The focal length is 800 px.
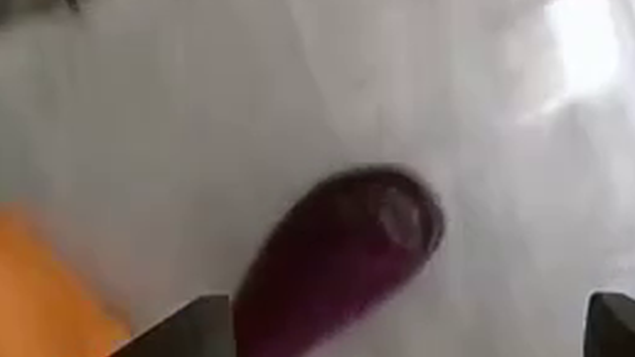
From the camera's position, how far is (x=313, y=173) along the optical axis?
0.164 metres

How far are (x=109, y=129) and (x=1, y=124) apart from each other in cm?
2.4

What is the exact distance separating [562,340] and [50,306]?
10.2 centimetres

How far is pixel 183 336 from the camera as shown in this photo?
0.295 feet

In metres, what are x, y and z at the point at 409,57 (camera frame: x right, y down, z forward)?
(0.019, -0.024, 0.162)

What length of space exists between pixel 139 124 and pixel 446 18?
0.220ft

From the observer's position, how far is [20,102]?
0.172m

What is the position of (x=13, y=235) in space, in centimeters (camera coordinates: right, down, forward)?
(-6.2, 1.2, 16.4)

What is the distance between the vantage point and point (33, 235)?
168mm

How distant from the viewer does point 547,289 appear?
0.159 meters

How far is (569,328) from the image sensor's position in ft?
0.522

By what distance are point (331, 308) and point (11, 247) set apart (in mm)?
66

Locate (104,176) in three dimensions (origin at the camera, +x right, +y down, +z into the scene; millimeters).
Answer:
(-45, 0, 169)

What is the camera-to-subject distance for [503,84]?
0.525 feet

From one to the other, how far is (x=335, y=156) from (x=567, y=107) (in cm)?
4.7

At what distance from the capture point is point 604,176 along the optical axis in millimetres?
158

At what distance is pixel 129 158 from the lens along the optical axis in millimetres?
169
